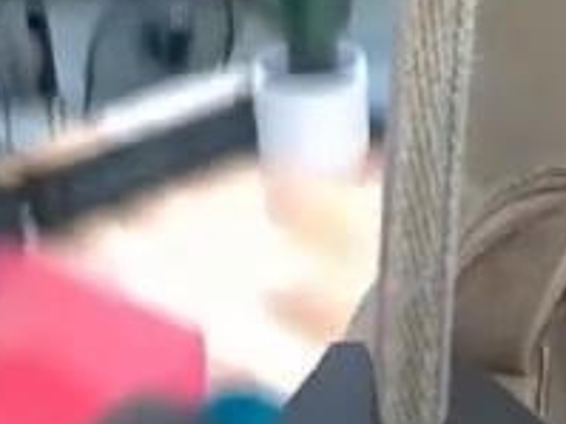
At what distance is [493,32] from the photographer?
0.16 m

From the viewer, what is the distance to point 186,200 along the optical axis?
0.72m

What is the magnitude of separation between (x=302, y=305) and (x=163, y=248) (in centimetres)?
13.1

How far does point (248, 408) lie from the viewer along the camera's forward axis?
38.7 cm

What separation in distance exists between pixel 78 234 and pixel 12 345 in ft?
0.51

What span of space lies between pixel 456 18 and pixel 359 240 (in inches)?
21.88

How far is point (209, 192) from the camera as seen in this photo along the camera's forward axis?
28.78 inches

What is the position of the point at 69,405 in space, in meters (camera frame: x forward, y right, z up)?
(0.502, -0.117, -0.106)

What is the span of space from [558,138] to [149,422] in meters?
0.21

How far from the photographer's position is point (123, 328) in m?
0.48

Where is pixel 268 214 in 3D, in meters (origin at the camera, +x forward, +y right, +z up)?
(0.691, -0.011, -0.003)

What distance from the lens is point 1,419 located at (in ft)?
1.63

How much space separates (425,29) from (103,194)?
655mm

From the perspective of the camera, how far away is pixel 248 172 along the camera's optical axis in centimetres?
76.4

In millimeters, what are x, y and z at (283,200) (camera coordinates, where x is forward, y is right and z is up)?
(709, 0, 8)

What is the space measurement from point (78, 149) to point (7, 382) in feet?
1.09

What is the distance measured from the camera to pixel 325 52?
2.399 ft

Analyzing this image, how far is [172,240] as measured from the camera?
2.191ft
